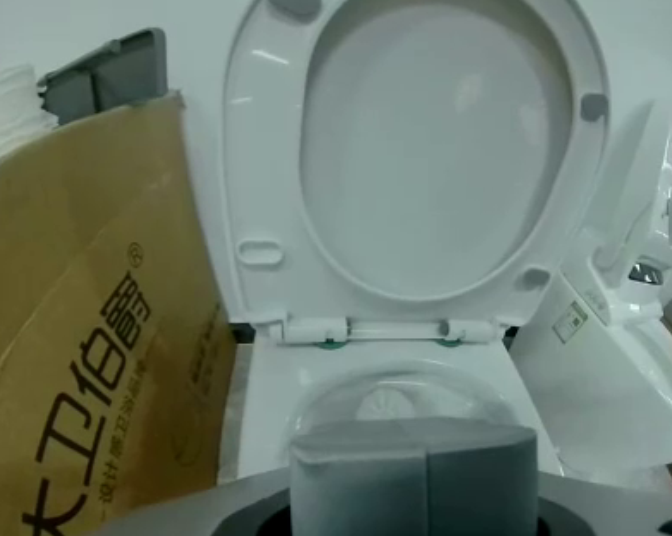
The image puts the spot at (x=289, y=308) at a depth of 28 cm.
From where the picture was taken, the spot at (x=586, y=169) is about 19 cm away.
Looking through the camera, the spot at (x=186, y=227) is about 51 cm away.
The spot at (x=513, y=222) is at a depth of 24 cm.
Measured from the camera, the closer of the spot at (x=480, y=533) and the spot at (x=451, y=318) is the spot at (x=480, y=533).
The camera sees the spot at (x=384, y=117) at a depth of 20 cm.
